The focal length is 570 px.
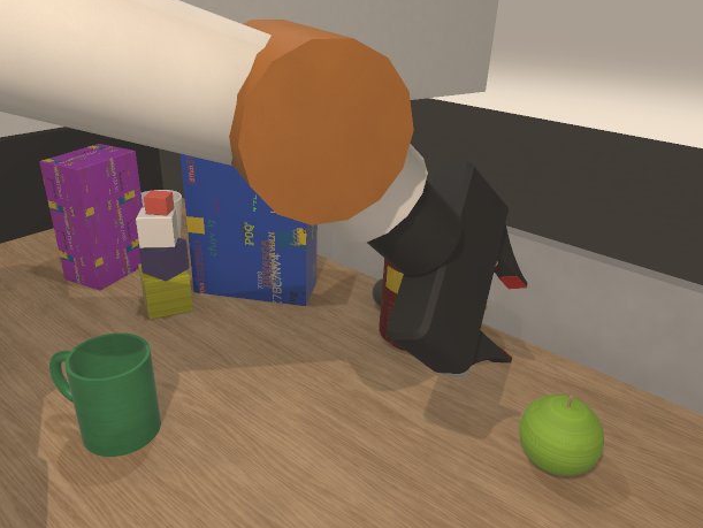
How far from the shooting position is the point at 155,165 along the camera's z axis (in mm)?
1074

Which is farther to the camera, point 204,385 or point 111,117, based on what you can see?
point 204,385

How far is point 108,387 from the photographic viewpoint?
0.46 m

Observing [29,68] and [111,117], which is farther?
[111,117]

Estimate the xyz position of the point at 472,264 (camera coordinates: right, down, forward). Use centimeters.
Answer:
(7.6, 0.0, 35.8)

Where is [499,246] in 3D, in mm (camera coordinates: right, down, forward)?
(101, -12, 384)

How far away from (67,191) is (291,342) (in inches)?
13.06

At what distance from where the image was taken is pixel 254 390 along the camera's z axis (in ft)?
1.90

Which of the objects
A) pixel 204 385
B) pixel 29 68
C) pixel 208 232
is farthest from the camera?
pixel 208 232

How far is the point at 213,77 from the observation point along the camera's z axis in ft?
0.76

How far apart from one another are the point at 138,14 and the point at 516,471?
0.46 m

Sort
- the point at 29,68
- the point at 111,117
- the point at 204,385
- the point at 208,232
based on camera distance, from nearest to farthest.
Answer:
1. the point at 29,68
2. the point at 111,117
3. the point at 204,385
4. the point at 208,232

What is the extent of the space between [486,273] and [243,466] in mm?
277

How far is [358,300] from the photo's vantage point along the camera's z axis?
747 millimetres

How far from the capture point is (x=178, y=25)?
22.4 centimetres

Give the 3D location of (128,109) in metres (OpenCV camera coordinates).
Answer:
(-0.088, -0.061, 0.223)

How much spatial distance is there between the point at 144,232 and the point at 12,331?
193 millimetres

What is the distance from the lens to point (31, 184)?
0.91m

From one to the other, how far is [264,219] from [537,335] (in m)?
0.37

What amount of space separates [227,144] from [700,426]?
549 mm

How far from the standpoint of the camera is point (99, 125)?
0.23m

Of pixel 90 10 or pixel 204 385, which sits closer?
pixel 90 10

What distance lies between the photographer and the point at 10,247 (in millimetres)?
841
